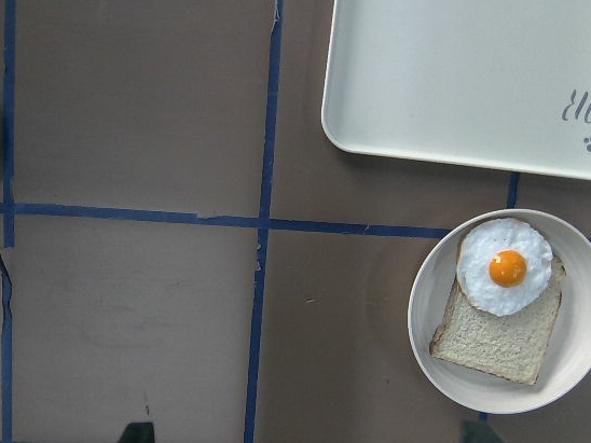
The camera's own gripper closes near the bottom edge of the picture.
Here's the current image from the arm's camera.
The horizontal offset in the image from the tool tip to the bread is 0.220 m right.
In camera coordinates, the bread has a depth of 0.485 m.
